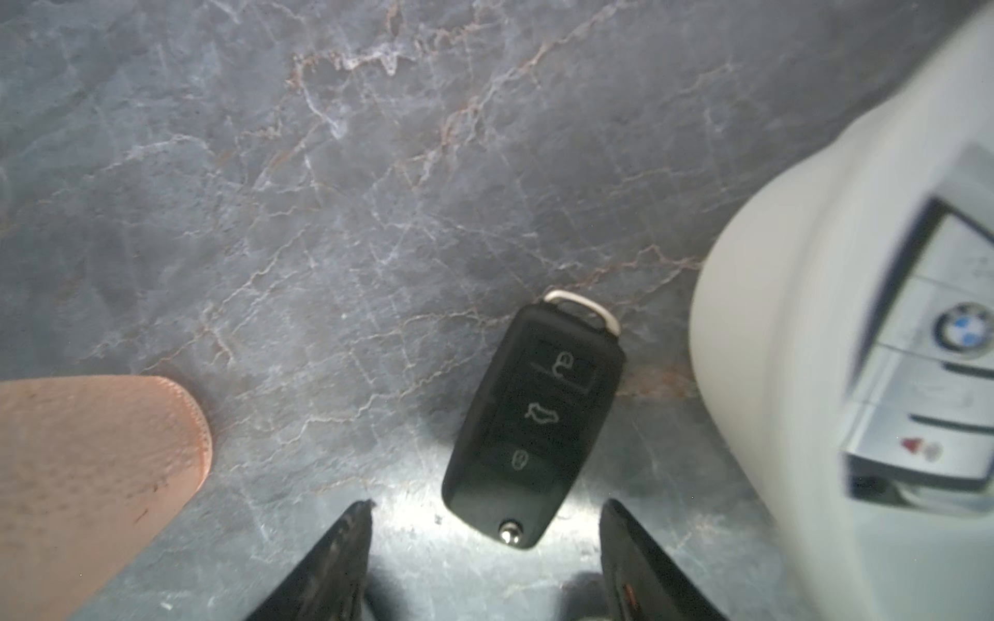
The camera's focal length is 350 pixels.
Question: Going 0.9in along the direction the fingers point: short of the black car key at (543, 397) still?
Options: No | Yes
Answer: No

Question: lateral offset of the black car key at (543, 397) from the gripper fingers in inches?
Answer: 0.6in right

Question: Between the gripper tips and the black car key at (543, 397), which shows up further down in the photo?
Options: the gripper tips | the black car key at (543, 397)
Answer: the gripper tips

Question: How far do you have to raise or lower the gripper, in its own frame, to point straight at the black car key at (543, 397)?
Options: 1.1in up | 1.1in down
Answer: 1.1in up

